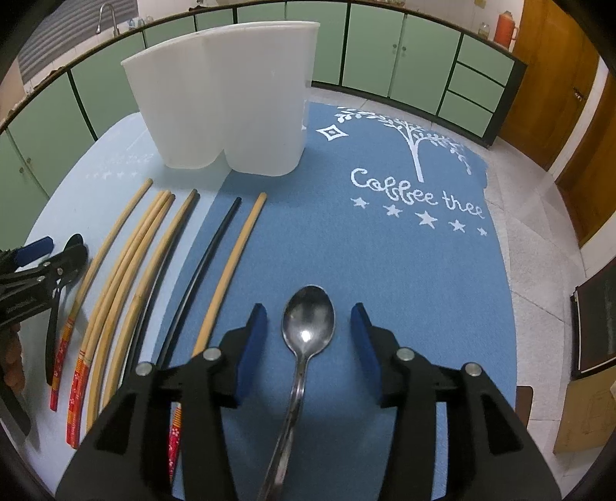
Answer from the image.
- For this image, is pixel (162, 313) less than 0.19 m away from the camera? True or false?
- true
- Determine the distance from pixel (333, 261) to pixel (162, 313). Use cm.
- The distance is about 12 cm.
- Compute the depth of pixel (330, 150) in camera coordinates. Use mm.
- It's about 211 mm away.
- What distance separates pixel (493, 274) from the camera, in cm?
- Roughly 15 cm from the viewpoint.
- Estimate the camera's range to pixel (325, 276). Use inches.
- That's 6 in.
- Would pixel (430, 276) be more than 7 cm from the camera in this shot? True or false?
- true
